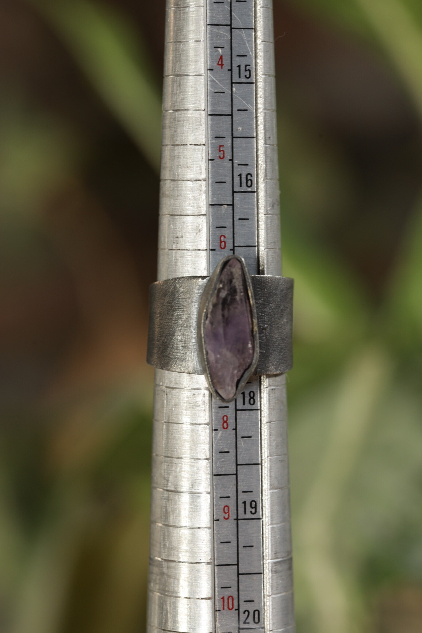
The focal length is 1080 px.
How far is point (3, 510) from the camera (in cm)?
19.0
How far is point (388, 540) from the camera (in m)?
0.19
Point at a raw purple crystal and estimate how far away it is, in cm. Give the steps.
Pixel: (229, 331)
Edges: (226, 399), (233, 259)
Apparent size = sqrt((233 - 226)**2 + (399 - 259)**2) = 140 px
Real size ~ 1.8 cm
Depth = focal length * real size / apparent size = 1080 * 1.8 / 140 = 13.9 cm
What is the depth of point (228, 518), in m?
0.15
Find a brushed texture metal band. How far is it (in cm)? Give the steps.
Pixel: (185, 318)
Edges: (149, 325), (291, 321)
Apparent size = sqrt((291 - 149)**2 + (325 - 321)**2) = 142 px
Real size ~ 1.9 cm
Depth = focal length * real size / apparent size = 1080 * 1.9 / 142 = 14.5 cm
